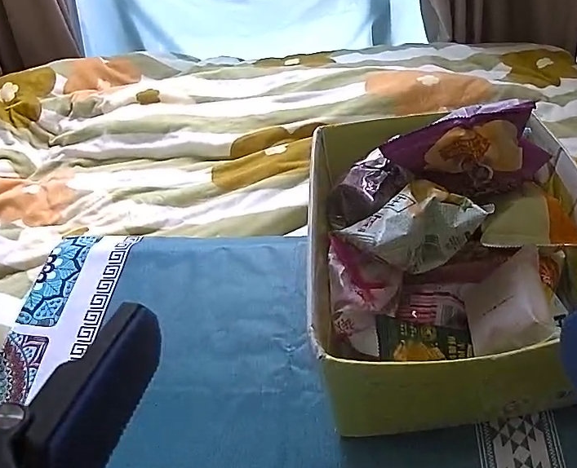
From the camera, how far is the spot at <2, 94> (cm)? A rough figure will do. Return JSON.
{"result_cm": 127}
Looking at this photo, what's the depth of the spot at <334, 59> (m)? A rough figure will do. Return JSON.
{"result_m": 1.37}
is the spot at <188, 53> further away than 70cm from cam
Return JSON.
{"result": true}
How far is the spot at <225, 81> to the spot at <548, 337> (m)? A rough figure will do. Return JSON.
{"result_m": 1.17}
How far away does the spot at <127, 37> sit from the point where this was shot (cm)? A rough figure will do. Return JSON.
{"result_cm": 168}
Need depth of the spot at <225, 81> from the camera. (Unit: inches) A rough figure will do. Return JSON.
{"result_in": 51}
